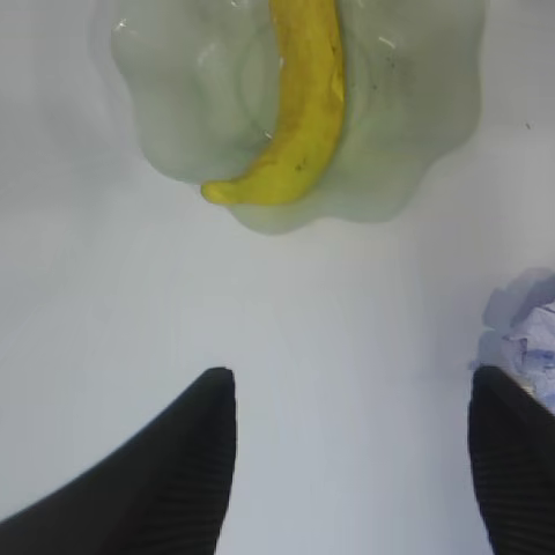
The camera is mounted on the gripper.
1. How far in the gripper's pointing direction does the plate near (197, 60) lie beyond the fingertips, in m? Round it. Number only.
0.29
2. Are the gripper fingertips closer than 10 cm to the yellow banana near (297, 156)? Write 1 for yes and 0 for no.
0
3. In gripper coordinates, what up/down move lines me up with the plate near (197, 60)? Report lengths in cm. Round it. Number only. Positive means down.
-6
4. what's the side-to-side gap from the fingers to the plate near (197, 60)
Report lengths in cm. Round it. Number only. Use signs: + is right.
-10
